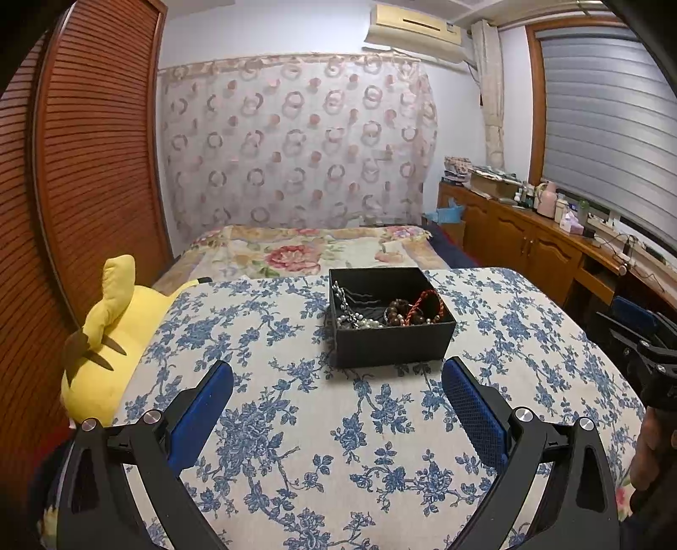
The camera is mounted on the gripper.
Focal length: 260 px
[INFO] distance camera to the surface at <180, 129>: 1516 millimetres
[INFO] point-to-point distance the surface at <386, 177>–the surface at <470, 386>: 2219 millimetres
[INFO] estimated depth of the surface at <442, 198>: 2130 millimetres
[INFO] sensor-to-surface at <386, 177> distance: 2046 millimetres
